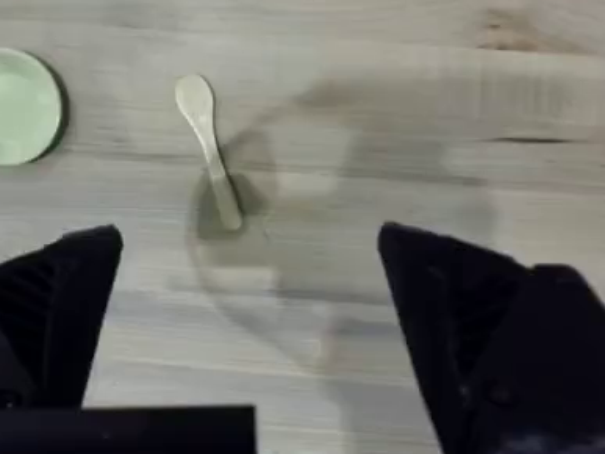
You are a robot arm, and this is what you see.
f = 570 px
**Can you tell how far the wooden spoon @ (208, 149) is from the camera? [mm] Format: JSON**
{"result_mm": 388}

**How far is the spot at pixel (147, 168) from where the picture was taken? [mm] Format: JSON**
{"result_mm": 391}

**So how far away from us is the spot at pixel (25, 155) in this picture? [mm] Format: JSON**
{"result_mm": 374}

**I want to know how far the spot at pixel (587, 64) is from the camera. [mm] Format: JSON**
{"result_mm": 395}

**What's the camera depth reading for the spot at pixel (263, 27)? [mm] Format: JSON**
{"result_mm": 379}

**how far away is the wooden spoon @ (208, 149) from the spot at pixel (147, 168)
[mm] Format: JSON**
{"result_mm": 45}

